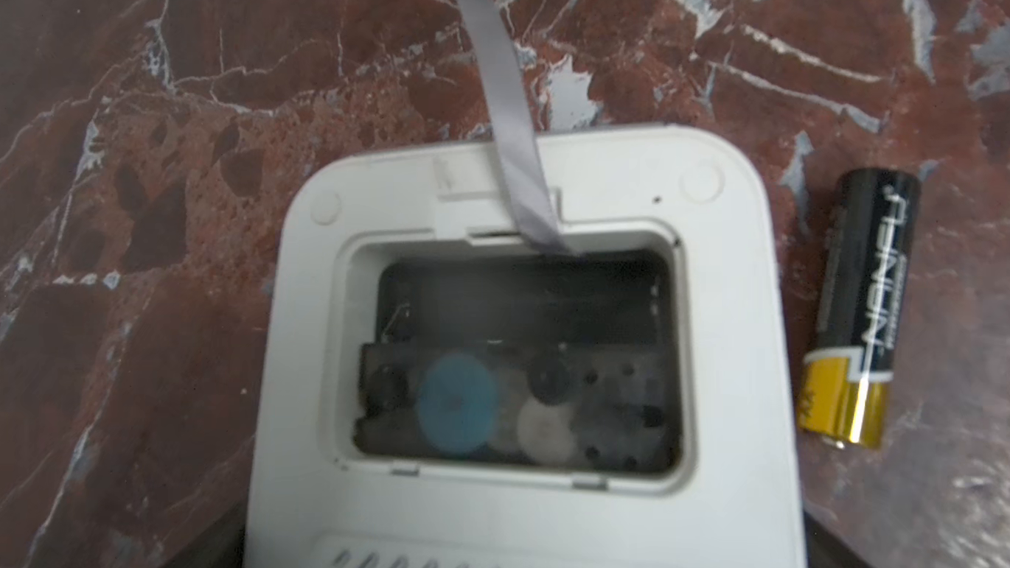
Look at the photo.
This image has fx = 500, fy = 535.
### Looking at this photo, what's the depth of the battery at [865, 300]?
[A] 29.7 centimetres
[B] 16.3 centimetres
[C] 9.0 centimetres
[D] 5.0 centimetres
[C] 9.0 centimetres

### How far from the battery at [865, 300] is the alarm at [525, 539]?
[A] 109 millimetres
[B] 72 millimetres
[B] 72 millimetres

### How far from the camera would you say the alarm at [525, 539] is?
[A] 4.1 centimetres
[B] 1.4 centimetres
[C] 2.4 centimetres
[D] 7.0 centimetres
[D] 7.0 centimetres

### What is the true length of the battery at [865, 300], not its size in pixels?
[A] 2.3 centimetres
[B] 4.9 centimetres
[B] 4.9 centimetres

